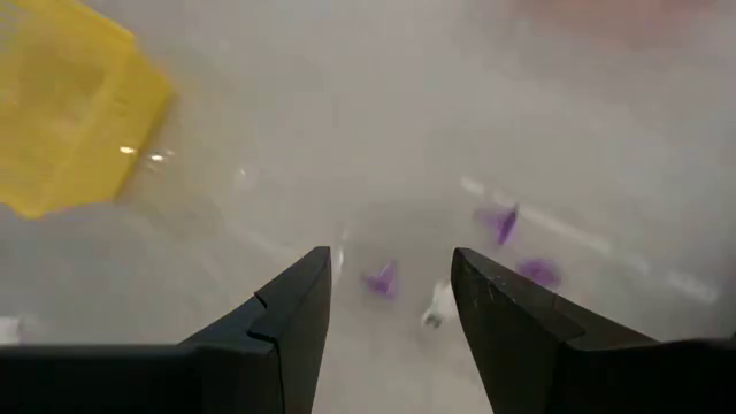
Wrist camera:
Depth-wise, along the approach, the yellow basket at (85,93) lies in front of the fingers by 7 inches.
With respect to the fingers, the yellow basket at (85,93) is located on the left.
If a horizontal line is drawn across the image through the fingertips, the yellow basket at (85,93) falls above it.
